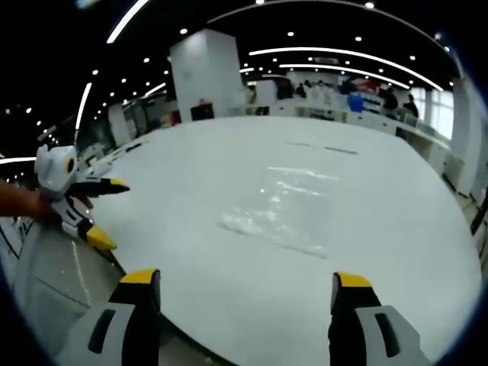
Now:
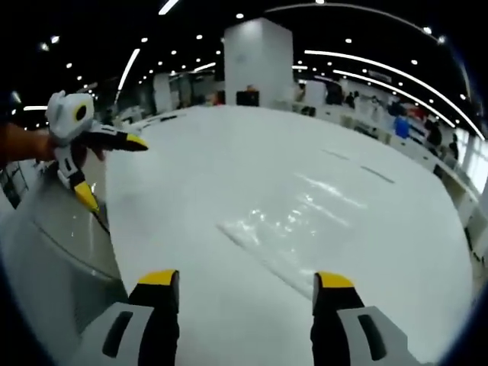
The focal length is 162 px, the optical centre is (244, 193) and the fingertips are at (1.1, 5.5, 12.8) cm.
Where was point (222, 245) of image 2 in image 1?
[228, 237]
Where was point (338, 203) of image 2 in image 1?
[314, 183]
